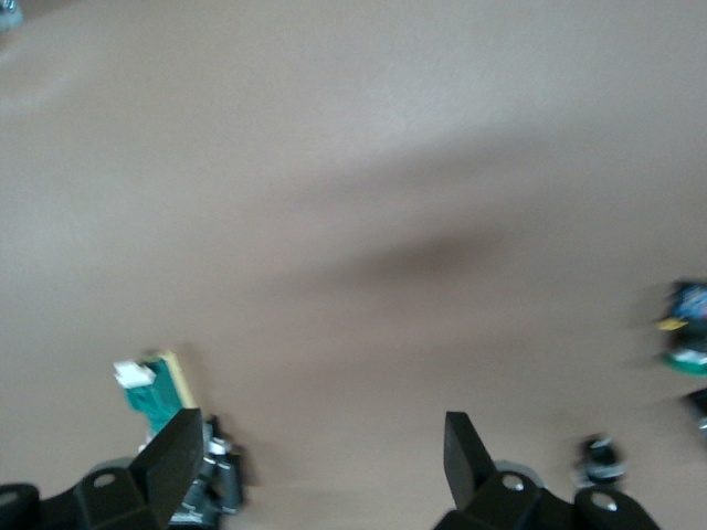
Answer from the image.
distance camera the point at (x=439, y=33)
35.1cm or so.
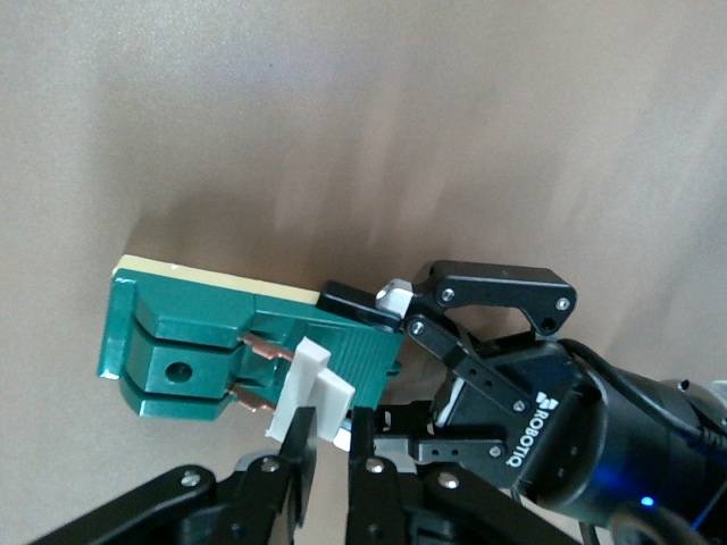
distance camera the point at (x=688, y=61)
21.9cm or so.
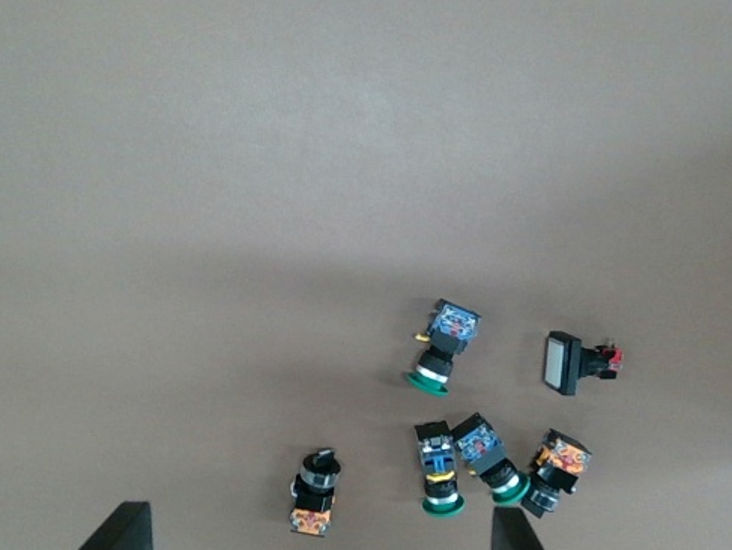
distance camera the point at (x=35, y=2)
47.0cm or so.
